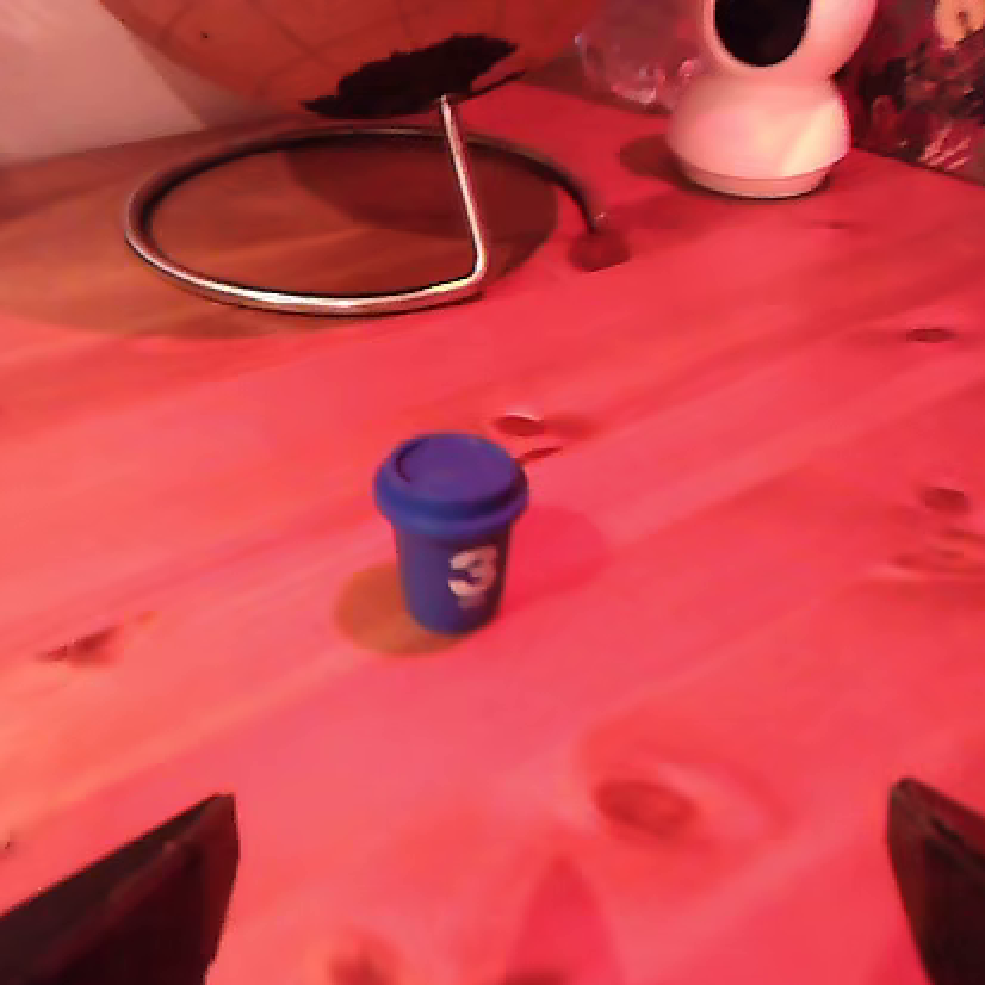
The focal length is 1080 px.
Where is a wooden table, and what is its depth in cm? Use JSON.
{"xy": [816, 647], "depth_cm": 26.4}
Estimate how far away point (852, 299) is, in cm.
41.1
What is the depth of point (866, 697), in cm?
25.2
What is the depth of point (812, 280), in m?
0.422
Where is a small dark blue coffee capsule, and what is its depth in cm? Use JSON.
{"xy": [451, 533], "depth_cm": 23.5}
